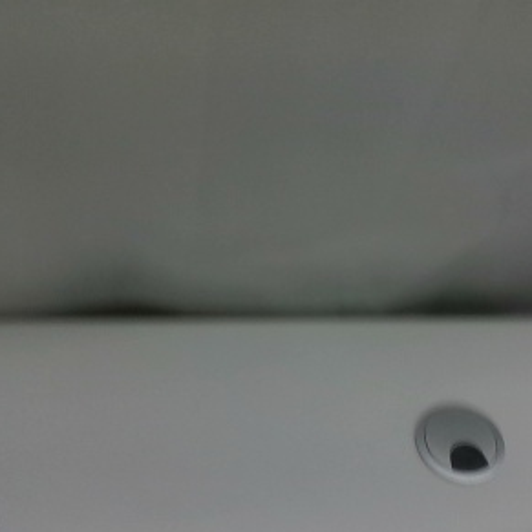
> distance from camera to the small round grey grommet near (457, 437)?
about 518 mm
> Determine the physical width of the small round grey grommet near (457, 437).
about 55 mm
